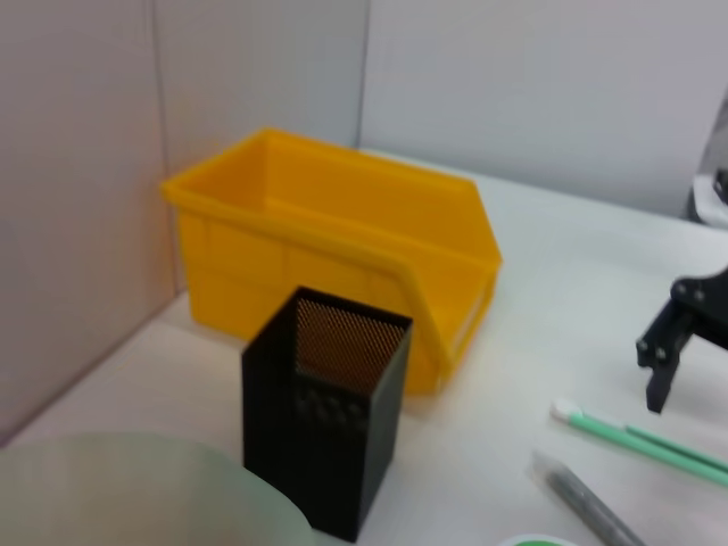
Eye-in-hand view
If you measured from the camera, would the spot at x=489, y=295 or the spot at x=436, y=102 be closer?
The spot at x=489, y=295.

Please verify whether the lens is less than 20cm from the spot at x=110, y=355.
No.

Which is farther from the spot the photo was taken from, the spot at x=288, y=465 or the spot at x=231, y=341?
The spot at x=231, y=341.

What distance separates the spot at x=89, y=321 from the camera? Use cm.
47.6cm.

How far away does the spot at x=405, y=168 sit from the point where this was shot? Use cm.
53.2cm.

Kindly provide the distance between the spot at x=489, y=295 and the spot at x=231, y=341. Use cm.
20.3cm.

